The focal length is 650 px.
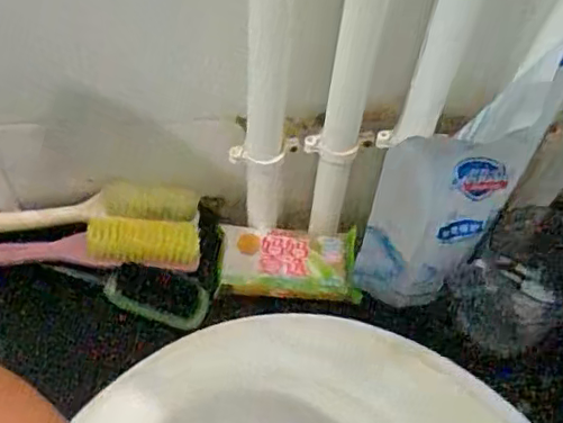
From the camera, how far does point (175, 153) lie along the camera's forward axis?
52.0 cm

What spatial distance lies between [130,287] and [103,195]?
8.0 cm

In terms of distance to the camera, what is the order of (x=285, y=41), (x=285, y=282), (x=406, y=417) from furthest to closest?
(x=285, y=282) → (x=406, y=417) → (x=285, y=41)

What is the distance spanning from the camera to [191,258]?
0.529 m

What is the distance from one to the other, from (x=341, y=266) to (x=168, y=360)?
0.157m

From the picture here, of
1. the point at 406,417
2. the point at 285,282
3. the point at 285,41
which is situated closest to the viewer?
the point at 285,41

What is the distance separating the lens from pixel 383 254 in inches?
19.47

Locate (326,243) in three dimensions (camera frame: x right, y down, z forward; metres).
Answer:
(0.037, 0.026, 0.540)

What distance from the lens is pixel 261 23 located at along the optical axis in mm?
402

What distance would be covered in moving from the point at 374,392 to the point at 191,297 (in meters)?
0.159

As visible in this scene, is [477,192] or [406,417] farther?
[406,417]

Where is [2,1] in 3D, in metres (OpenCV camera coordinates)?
(-0.165, -0.124, 0.380)

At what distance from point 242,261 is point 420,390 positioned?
16.7cm

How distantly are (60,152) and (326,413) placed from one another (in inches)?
11.21

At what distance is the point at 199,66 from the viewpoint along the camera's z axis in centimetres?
44.6

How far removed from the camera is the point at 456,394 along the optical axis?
0.480m

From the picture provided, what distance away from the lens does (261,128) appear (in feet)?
1.658

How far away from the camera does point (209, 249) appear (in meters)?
0.530

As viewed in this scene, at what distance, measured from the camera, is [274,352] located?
494 millimetres

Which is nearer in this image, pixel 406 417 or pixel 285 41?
pixel 285 41

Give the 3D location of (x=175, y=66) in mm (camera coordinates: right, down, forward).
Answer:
(-72, -99, 447)

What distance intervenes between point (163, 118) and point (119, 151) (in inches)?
1.98
